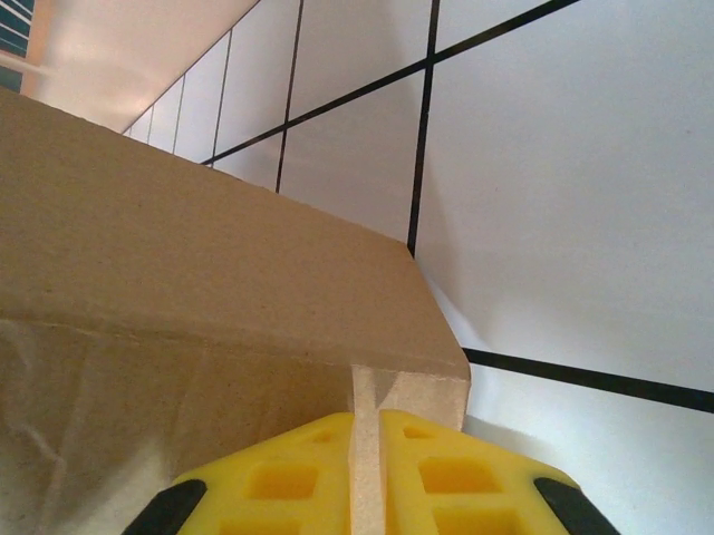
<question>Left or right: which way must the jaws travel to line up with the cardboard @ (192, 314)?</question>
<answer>Left, as far as I can tell.</answer>
